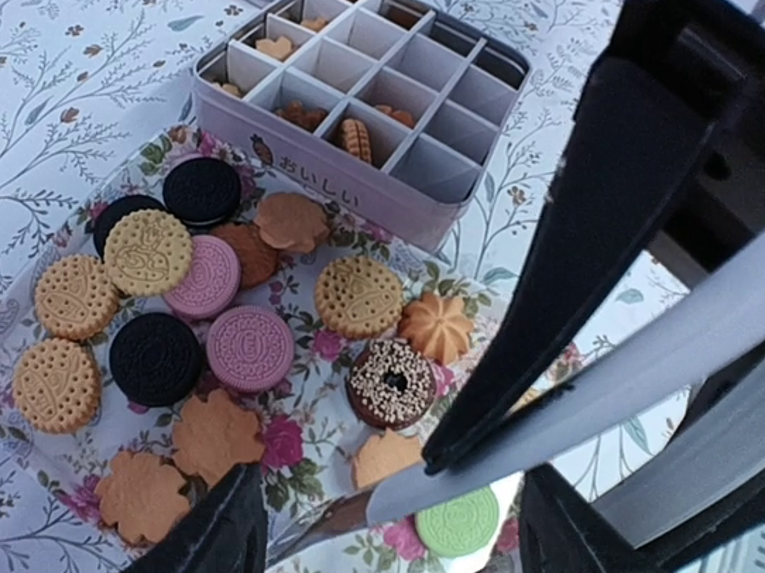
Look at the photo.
If the gripper's lateral error is its position minus the tan flower-shaped cookie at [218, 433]'s, with rightward positive in the camera view, is that error negative or positive? Answer: Positive
Which edge of the image, left or right, is the gripper closer to than the tan flower-shaped cookie is? Answer: Right
